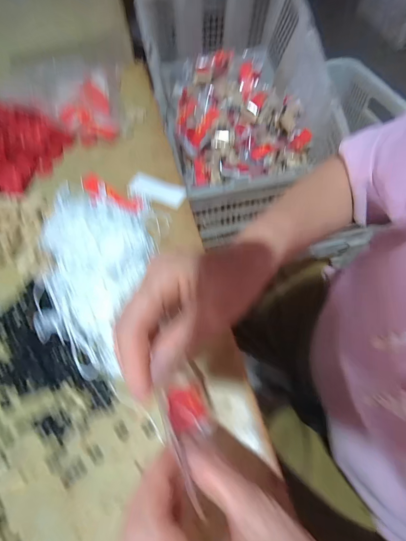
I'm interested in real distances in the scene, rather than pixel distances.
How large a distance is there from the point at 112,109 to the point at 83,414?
0.489m

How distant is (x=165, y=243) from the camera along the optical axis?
1.185 feet

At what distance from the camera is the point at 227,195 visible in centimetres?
54.5

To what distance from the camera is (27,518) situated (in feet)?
0.765

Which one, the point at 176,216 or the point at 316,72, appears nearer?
the point at 176,216

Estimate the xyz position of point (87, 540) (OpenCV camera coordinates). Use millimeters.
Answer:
(-97, 226, 225)

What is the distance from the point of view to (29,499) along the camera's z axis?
0.784ft

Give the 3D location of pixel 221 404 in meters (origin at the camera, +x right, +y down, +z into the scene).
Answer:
(0.018, 0.129, 0.260)

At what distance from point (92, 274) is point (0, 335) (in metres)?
0.132

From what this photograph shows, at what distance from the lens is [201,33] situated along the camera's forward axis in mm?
669

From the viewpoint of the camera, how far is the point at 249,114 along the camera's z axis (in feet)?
2.024

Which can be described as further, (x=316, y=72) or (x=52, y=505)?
(x=316, y=72)

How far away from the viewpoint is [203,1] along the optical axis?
59.5cm

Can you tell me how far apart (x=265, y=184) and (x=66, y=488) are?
1.753 ft

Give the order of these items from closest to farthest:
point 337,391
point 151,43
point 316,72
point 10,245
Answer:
point 337,391 < point 10,245 < point 151,43 < point 316,72

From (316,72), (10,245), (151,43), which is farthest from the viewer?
(316,72)

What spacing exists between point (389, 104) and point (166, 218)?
0.771m

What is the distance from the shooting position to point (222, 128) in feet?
1.955

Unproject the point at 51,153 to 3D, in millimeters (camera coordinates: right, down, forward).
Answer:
(-262, -202, 461)

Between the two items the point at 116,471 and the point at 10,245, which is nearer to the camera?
the point at 116,471

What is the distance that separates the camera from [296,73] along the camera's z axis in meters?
0.637

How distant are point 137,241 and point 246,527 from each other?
0.952ft

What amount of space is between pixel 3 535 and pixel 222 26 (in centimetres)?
96.2
